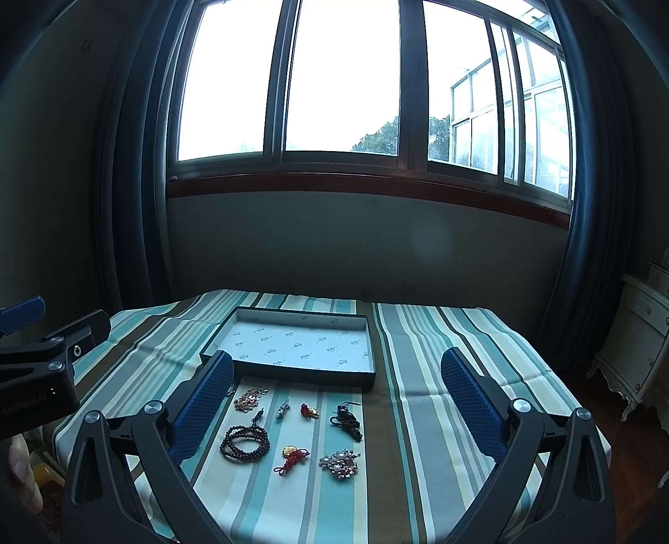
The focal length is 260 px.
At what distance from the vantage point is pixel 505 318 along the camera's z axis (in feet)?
3.55

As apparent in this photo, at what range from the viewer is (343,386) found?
1.409 feet

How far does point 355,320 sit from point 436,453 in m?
0.37

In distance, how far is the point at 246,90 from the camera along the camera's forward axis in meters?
0.86

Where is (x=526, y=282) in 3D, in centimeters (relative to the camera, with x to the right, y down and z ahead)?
(92.8, 0.8, 101.1)

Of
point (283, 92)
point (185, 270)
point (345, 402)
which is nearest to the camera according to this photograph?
point (345, 402)

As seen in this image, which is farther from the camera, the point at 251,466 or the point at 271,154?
the point at 271,154

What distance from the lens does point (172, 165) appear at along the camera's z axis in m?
0.94

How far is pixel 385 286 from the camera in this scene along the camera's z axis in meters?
1.03

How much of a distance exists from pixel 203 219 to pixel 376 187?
0.72 metres

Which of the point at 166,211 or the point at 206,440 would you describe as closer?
the point at 206,440

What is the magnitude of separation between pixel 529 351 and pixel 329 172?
0.89 meters

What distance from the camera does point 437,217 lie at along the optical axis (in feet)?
3.05

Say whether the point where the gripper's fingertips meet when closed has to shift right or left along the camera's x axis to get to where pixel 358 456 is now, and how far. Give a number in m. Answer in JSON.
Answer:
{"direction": "right", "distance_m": 0.027}

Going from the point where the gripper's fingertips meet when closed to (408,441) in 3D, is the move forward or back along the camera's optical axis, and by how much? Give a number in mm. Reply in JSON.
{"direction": "forward", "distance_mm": 184}

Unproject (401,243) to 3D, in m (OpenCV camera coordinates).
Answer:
(0.249, -0.144, 0.972)

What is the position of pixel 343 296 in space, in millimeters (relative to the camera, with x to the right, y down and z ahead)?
(24, 66, 1054)

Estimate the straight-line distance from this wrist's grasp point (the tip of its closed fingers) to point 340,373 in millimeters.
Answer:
314

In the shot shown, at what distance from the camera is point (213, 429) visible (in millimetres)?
305

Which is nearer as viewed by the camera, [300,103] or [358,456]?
[358,456]

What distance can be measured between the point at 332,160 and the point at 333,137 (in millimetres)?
112

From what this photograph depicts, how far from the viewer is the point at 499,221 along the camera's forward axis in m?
0.92

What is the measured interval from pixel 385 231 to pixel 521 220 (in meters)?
0.65

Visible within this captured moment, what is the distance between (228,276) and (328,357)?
28.25 inches

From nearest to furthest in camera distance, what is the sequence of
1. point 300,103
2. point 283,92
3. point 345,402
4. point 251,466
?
point 251,466
point 345,402
point 283,92
point 300,103

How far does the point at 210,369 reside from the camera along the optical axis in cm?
9.1

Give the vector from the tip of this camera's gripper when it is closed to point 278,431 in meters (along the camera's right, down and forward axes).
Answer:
(-0.090, 0.188, 0.197)
